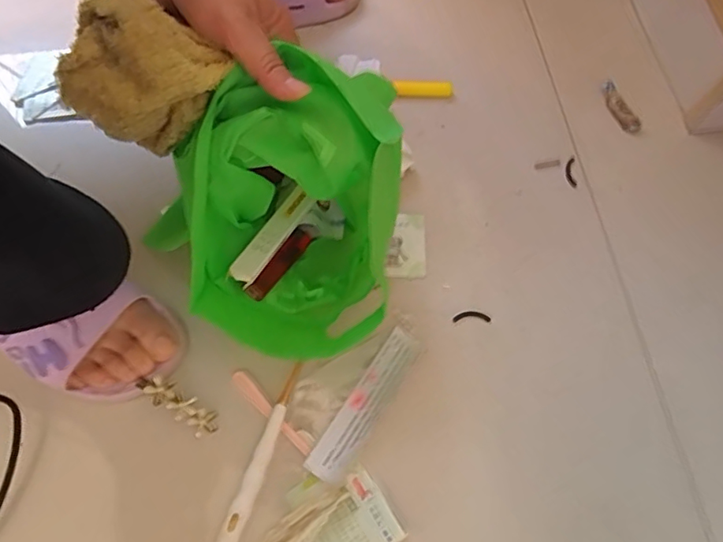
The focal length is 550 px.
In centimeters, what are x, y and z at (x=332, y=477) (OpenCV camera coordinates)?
(-2.1, 15.1, 40.0)

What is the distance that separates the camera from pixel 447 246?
483 mm

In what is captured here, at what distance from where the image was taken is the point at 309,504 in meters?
0.395

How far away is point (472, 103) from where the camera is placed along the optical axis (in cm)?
54.1

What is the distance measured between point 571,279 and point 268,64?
0.315 meters

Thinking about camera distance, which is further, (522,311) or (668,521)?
(522,311)

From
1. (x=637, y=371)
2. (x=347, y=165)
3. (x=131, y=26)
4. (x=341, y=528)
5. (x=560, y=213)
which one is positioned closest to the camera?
(x=131, y=26)

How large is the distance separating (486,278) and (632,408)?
0.150 m

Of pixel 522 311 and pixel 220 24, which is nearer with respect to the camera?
pixel 220 24

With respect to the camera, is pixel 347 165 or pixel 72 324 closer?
pixel 347 165

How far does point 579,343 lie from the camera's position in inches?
17.70

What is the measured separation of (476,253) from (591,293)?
103mm

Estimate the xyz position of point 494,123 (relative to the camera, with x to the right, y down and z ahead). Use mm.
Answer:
(129, -143, 533)

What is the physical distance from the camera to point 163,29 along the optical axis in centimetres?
28.8

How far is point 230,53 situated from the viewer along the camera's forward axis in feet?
1.010

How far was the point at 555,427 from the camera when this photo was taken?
0.424 metres

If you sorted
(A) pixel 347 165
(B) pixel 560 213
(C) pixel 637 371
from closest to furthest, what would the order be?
(A) pixel 347 165 < (C) pixel 637 371 < (B) pixel 560 213

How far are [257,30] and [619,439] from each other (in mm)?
377

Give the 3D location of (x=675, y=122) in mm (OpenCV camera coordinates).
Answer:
(315, -149, 551)

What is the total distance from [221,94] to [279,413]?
0.228m

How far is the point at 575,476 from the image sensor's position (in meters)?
0.411

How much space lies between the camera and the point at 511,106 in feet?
1.790

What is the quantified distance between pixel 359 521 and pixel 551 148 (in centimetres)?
37.7
